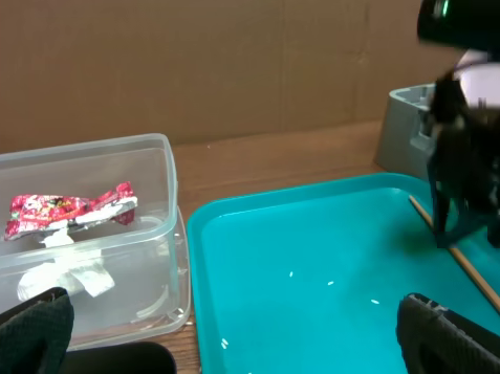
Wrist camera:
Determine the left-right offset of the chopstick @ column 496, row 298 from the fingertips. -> 21.7 cm to the right.
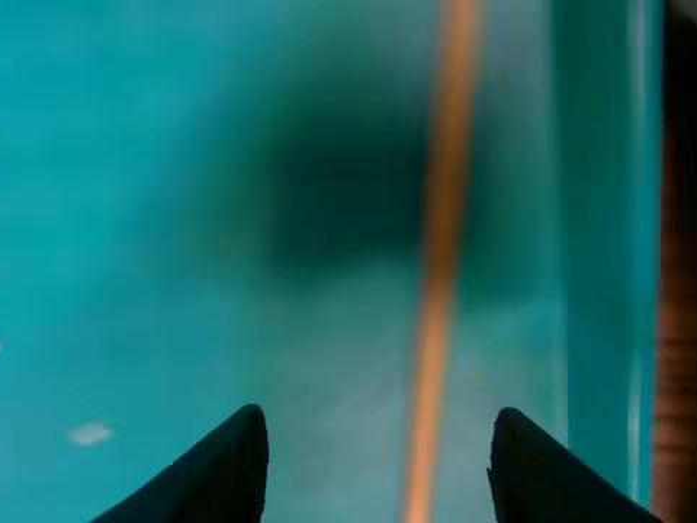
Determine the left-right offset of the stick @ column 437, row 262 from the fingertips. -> 1.6 cm to the right.
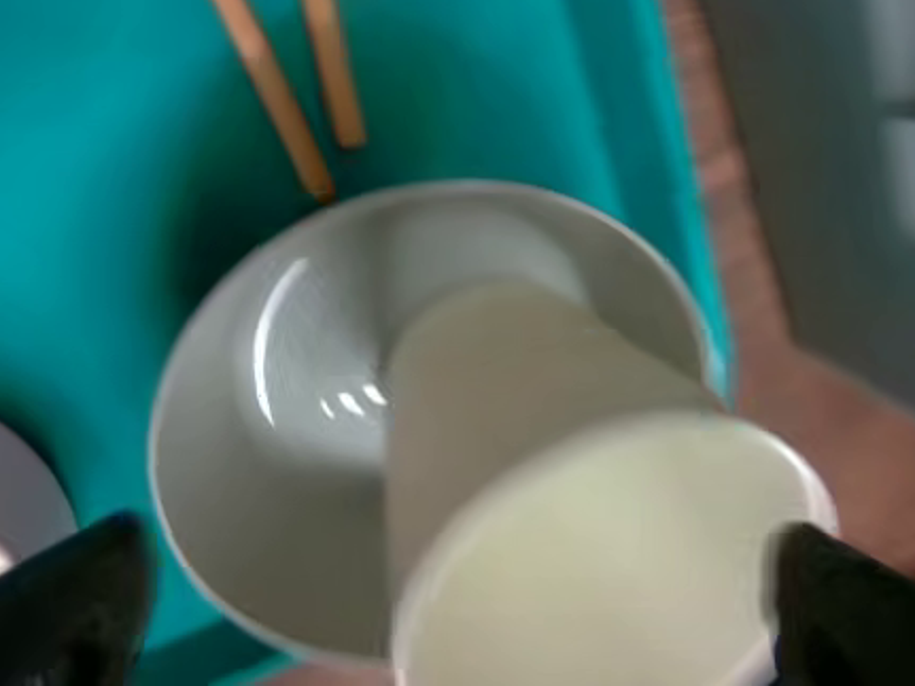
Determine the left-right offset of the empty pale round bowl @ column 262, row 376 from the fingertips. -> 5.1 cm to the left.
